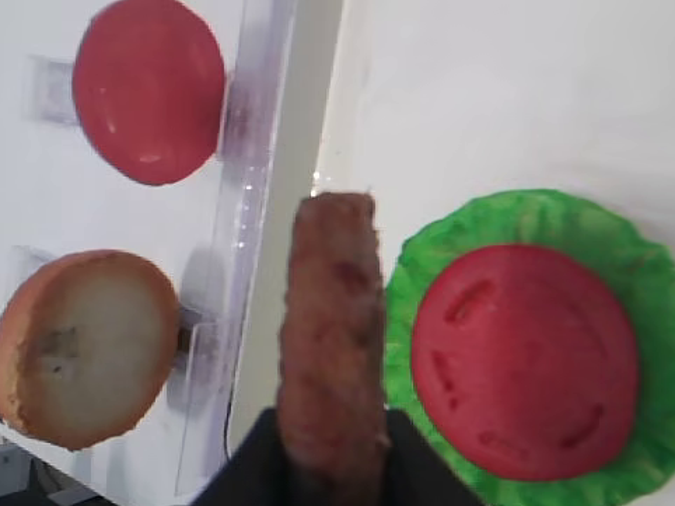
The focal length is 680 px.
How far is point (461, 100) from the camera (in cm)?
27.5
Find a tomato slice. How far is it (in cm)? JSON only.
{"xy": [525, 360], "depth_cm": 23.8}
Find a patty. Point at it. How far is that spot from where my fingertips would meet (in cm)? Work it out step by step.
Where the fingertips would meet: pixel (331, 453), depth ≈ 12.2 cm
Patty: pixel (331, 309), depth ≈ 10.2 cm
Forward = object depth − fingertip depth = 10.2 − 12.2 = -2.0 cm
Right of the fingertips ≈ 0.0 cm
Down from the fingertips ≈ -2.6 cm
Total distance = √(forward² + right² + down²) = √((-2.0)² + 0.0² + (-2.6)²) = 3.3 cm
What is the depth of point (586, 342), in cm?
22.6
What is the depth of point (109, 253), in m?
0.31
